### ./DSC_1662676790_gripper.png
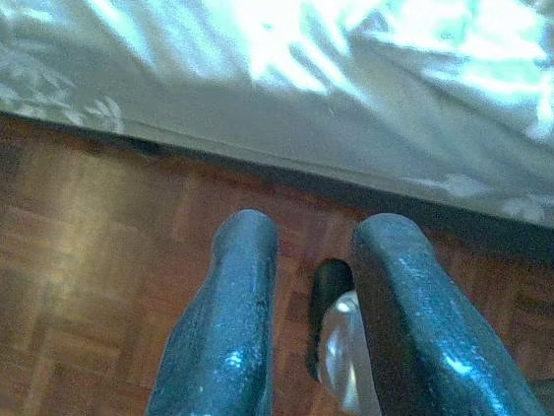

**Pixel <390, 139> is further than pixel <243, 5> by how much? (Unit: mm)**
39

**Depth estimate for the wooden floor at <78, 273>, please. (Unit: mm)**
668

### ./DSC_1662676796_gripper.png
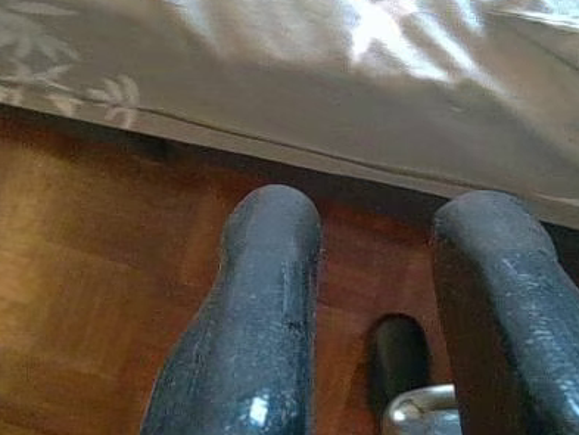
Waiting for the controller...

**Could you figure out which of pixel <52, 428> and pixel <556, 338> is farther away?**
pixel <52, 428>

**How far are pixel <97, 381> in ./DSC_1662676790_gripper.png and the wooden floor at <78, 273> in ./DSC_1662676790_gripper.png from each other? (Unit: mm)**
183

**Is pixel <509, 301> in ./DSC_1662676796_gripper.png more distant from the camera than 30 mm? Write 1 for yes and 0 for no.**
1

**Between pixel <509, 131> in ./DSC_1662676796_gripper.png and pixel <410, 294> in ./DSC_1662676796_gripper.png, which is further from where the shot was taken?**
pixel <410, 294> in ./DSC_1662676796_gripper.png

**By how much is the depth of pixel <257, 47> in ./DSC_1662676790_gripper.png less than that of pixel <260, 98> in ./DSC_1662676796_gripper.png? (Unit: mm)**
86

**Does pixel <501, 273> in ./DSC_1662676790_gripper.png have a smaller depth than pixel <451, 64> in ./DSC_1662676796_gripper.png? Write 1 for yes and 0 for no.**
0

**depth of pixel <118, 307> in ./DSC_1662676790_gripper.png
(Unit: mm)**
669

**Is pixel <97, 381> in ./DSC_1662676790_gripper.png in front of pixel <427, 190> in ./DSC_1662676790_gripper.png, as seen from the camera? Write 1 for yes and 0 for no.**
0

